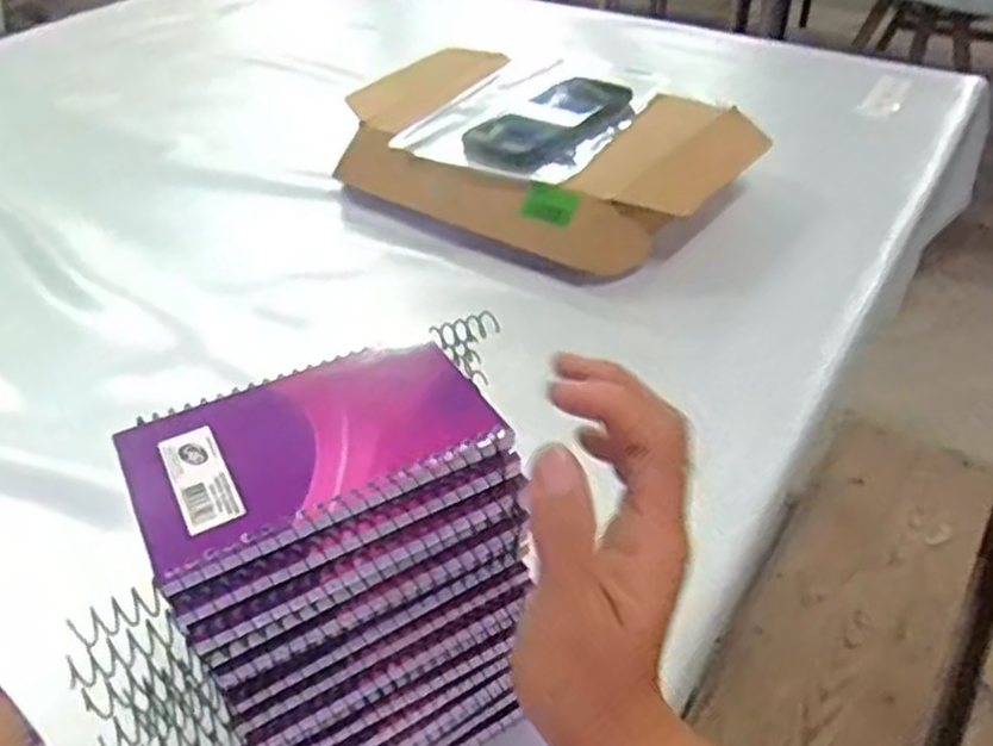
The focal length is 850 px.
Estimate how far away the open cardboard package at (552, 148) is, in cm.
78.9
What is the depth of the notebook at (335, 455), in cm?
31.6
